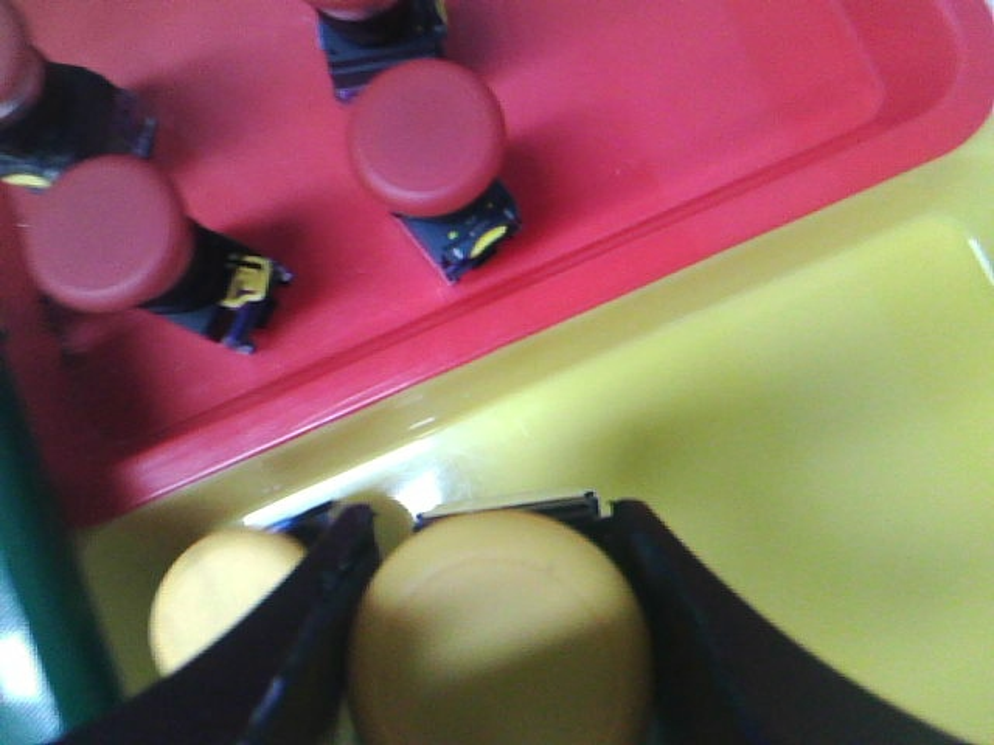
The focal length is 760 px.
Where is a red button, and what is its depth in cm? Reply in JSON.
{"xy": [426, 131], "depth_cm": 18.1}
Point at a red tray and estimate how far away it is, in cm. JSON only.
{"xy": [677, 128], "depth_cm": 26.0}
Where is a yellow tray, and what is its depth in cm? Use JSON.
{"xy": [788, 395], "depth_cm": 24.7}
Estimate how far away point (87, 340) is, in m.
0.26
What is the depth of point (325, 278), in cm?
25.7
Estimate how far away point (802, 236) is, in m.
0.25
